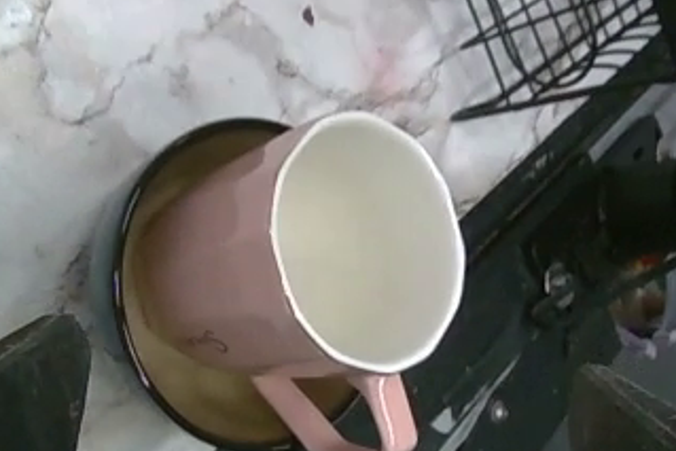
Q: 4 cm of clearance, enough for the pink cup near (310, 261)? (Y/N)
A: N
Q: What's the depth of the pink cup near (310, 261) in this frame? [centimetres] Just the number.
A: 31.6
